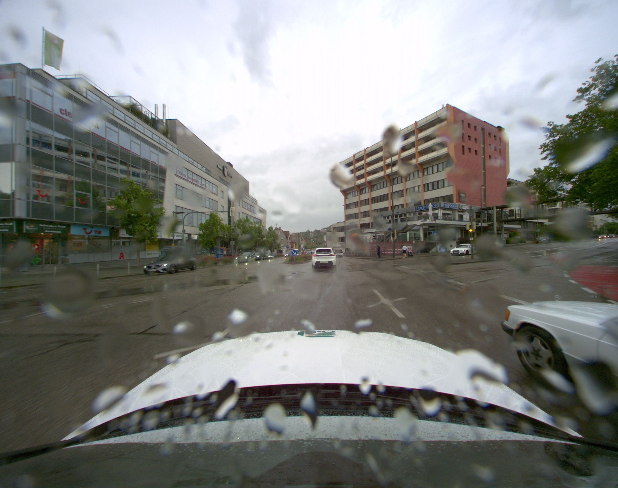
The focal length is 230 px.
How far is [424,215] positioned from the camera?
51.1 m

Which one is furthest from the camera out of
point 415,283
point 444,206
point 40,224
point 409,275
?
point 444,206

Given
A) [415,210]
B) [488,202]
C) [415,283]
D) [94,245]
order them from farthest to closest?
[488,202] → [415,210] → [94,245] → [415,283]

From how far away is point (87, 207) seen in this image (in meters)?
24.9

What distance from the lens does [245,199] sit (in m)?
72.5

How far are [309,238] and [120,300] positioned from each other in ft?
54.6

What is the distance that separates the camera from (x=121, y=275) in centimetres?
1732

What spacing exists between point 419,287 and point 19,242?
30659 mm

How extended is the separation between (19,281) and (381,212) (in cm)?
5761

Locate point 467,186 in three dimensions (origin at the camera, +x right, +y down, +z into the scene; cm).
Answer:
(3343, -1198, 5021)

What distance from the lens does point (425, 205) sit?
47.8m

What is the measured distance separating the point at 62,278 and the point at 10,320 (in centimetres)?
1395

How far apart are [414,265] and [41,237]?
31814mm

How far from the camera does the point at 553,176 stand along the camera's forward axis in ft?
62.0

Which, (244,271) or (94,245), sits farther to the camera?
(94,245)

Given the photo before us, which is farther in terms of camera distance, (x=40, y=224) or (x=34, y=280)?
(x=40, y=224)

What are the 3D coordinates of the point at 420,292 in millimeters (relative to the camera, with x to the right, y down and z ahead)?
(3355, 1522, 7203)

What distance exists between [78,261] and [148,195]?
373 inches

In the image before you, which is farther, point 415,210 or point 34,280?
point 415,210

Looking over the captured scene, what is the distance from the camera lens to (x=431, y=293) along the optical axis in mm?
7042

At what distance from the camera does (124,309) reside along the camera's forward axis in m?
6.01

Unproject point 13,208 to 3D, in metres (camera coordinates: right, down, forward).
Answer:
(-23.31, -2.61, 18.01)

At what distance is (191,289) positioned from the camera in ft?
29.5
